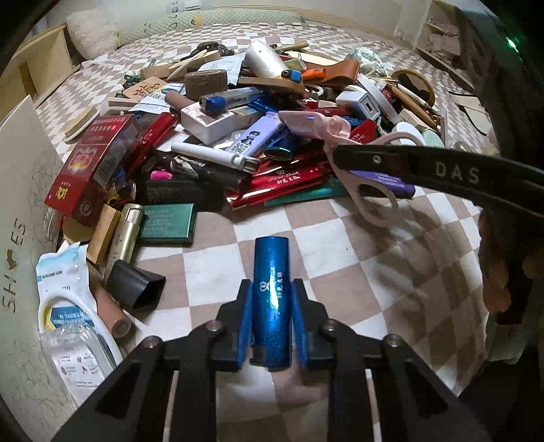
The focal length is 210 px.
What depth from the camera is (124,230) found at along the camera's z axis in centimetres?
12.0

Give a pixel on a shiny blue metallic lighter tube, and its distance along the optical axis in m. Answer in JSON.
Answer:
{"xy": [272, 292], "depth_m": 0.113}

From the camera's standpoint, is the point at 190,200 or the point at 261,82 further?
the point at 261,82

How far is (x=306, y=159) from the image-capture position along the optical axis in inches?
6.36

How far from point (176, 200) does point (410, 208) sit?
20.4 centimetres

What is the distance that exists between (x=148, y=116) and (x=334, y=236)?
0.218 m

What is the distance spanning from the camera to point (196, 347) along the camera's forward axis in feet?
0.213

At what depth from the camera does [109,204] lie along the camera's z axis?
0.118m

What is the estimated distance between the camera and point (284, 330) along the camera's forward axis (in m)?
0.104

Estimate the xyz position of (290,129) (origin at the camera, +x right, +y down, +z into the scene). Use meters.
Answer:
(0.018, -0.088, 0.163)

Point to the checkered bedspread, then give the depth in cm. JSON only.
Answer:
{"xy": [357, 265], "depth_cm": 13.4}

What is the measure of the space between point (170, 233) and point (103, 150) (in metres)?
0.080

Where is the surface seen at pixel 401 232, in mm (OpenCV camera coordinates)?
(110, -1, 150)

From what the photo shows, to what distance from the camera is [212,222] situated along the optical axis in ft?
0.486

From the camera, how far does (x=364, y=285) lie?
0.127 meters

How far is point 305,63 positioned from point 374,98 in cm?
14.2

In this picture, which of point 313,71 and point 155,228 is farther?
point 313,71

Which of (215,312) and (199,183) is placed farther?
(199,183)

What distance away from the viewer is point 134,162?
14.0 cm
